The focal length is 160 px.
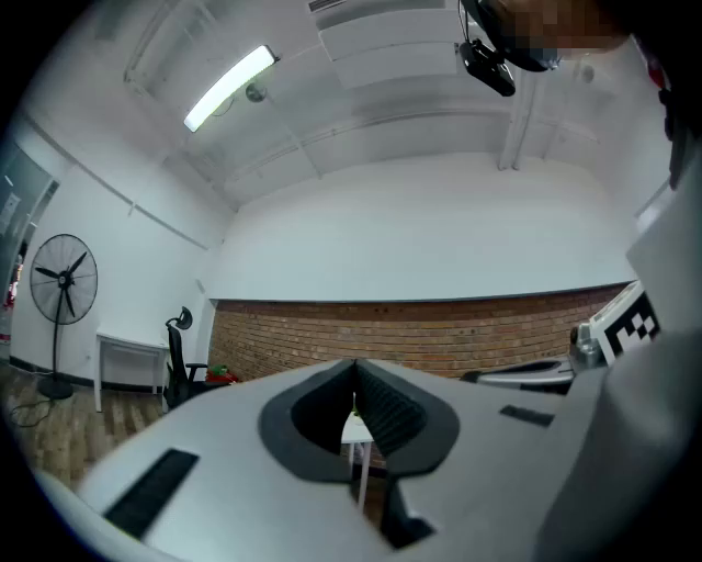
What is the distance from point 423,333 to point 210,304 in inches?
105.50

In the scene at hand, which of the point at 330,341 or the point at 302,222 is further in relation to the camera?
the point at 302,222

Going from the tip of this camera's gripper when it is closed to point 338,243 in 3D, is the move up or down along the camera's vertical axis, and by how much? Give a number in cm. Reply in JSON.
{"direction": "up", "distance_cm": 38.2}

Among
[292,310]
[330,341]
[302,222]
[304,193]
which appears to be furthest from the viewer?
[304,193]

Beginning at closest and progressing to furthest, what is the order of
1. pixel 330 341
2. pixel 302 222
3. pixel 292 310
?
pixel 330 341 < pixel 292 310 < pixel 302 222

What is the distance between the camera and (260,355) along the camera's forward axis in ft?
4.842

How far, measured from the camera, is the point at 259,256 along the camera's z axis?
1772 millimetres

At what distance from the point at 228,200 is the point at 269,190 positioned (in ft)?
2.769

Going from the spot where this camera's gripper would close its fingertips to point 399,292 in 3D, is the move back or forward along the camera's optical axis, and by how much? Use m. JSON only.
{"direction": "forward", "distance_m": 1.019}

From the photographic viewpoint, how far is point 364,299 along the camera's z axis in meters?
1.198

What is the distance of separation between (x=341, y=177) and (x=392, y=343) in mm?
1857

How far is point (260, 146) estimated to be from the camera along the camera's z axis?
1599 millimetres

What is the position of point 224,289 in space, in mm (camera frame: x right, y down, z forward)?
(-1642, 120, 1816)

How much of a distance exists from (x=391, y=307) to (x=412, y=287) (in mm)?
251

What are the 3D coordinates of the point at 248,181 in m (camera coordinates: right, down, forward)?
(-1.564, -1.483, 2.040)

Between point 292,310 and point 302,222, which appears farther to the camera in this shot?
point 302,222

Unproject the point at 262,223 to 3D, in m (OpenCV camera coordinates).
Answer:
(-1.201, -0.759, 2.000)

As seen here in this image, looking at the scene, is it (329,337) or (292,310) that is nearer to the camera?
(329,337)

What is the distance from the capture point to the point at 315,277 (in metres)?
1.404

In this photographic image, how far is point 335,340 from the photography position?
1.299 m

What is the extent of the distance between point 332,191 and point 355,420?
6.559 feet

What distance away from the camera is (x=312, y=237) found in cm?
158.4

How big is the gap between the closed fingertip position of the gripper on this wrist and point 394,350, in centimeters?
116.2

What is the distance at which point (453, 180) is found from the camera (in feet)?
4.215

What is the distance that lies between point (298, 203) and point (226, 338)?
1.918 metres

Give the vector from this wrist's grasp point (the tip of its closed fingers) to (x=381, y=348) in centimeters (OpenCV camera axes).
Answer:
(20.6, 45.7, 105.8)

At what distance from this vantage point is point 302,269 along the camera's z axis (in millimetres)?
1485
